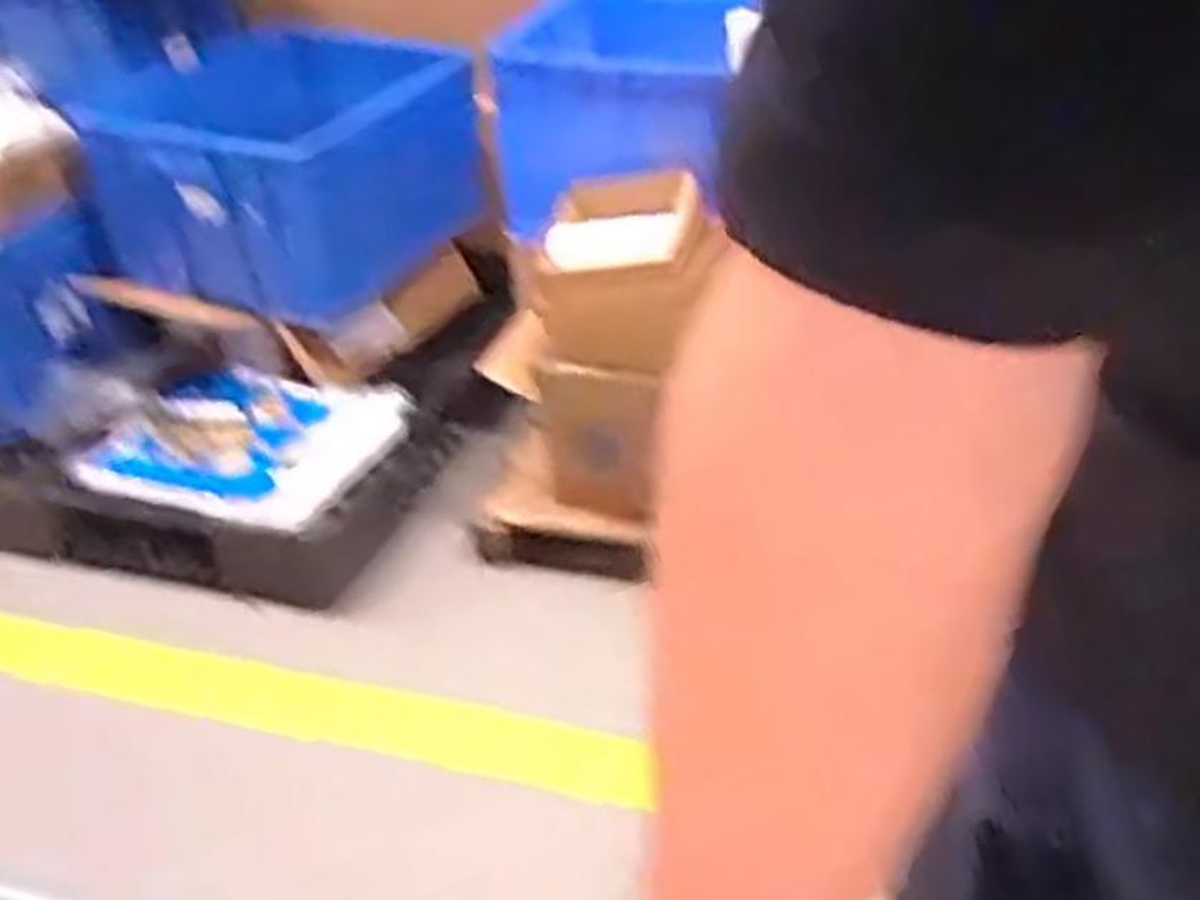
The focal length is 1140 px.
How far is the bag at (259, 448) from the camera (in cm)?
171.6
